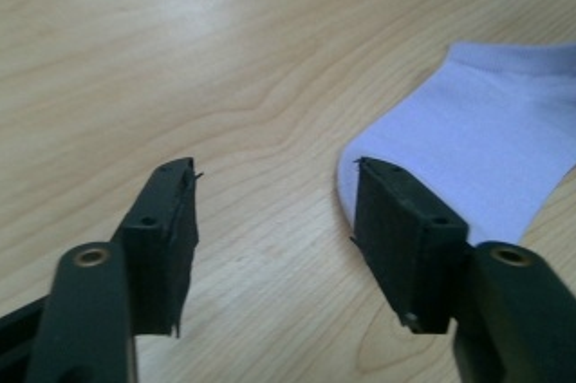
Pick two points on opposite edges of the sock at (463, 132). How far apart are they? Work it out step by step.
Actual size ≈ 8.2 cm
Edge pixels: (420, 87), (536, 209)
Size in the image = √((536 - 420)² + (209 - 87)²) = 168 px
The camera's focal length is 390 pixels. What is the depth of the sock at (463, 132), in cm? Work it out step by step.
Distance = focal length · actual size / size in the image = 390 · 8.2 / 168 = 19.0 cm
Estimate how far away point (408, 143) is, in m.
0.195
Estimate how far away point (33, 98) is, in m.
0.199
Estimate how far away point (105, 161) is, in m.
0.181
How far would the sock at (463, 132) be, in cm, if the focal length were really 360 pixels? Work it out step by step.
Distance = focal length · actual size / size in the image = 360 · 8.2 / 168 = 17.6 cm
